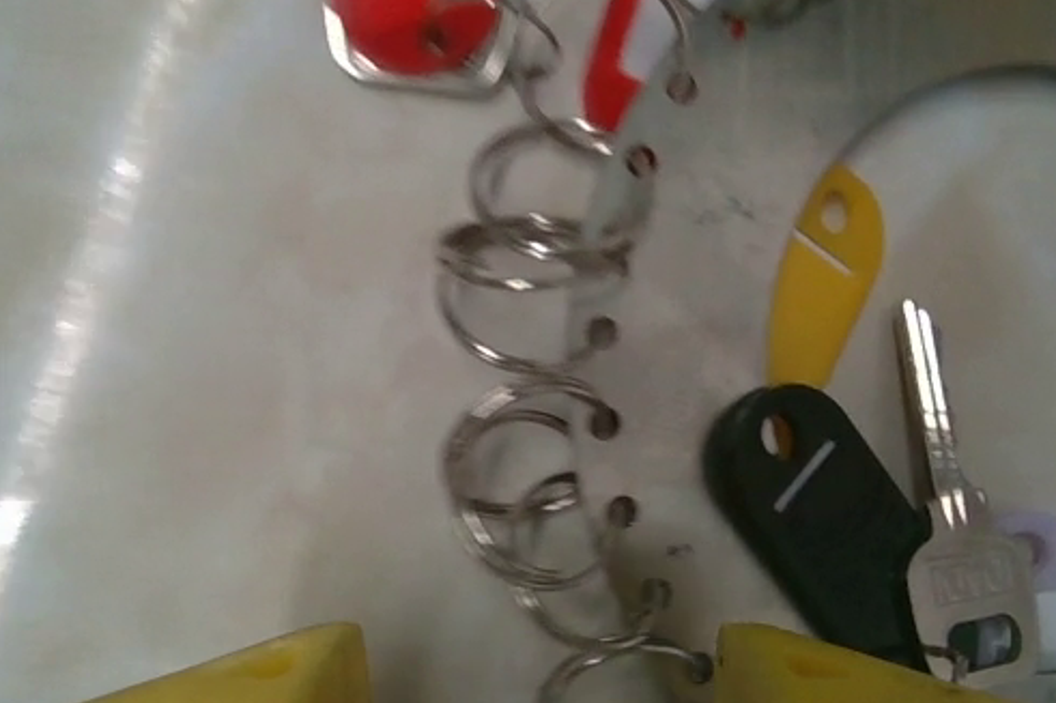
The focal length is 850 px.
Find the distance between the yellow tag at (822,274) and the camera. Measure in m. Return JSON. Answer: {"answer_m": 0.119}
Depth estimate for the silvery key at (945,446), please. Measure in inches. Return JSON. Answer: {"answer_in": 4.8}
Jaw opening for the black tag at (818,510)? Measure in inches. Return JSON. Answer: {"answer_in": 0.8}
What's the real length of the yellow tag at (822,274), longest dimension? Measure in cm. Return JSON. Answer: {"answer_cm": 3.1}
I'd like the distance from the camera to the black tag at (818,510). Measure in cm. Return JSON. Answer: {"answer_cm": 11.1}
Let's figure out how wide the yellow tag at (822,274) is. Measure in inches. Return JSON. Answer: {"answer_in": 0.5}
